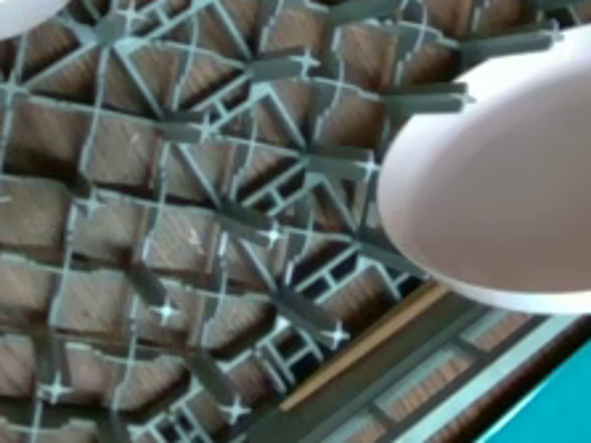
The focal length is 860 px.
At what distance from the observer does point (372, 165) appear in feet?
1.364

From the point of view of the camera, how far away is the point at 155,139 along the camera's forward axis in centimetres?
41.6

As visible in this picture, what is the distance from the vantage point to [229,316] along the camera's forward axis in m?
0.439

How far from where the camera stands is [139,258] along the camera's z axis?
421mm

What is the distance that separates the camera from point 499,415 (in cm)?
50.4

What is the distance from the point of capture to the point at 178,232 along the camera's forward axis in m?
0.426

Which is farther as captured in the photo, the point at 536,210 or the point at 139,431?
the point at 139,431

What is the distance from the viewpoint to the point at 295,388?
44.6cm

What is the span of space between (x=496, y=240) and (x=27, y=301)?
22.1 centimetres

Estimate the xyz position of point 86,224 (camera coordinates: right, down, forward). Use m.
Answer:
(-0.101, 0.001, 0.413)

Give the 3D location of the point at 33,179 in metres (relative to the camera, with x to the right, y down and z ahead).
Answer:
(-0.123, -0.020, 0.400)

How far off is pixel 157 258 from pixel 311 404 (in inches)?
4.14

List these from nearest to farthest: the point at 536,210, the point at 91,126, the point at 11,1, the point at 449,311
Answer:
1. the point at 11,1
2. the point at 536,210
3. the point at 91,126
4. the point at 449,311

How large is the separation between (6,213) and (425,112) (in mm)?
207

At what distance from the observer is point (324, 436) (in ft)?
1.296

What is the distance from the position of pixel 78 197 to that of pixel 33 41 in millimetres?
75

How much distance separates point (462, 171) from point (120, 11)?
17.5cm

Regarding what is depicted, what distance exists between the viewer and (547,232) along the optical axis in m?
0.350

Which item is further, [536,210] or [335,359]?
[335,359]

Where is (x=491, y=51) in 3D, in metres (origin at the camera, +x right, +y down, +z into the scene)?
(0.098, -0.085, 0.431)

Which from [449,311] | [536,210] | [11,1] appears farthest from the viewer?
[449,311]

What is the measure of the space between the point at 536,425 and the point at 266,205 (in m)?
0.219

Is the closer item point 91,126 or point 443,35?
point 91,126
